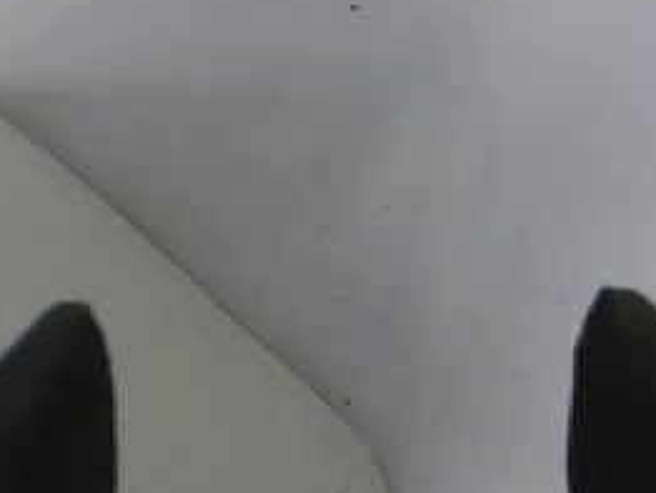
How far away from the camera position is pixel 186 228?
12.17 inches

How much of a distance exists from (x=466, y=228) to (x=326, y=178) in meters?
0.04

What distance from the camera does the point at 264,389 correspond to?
0.954ft

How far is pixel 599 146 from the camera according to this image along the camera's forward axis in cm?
27.3

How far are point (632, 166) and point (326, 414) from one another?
0.09 meters

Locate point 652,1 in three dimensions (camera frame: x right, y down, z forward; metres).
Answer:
(0.071, -0.054, 0.265)

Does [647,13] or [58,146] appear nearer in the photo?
[647,13]

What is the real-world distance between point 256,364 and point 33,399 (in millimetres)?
201

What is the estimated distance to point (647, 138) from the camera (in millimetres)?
270

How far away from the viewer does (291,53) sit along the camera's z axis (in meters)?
0.29

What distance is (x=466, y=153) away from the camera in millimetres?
283

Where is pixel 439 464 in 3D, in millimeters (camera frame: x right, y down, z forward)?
(26, 51, 297)

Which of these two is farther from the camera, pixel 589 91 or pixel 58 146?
pixel 58 146

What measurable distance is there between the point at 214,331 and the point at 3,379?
19.6 centimetres

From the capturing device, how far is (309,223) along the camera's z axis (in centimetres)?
29.8

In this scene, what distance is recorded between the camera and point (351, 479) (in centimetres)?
28.6

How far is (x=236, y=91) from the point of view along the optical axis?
0.983 ft

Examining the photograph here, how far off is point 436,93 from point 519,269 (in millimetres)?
45

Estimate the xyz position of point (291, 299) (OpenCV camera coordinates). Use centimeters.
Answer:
(-0.9, 1.3, 30.3)
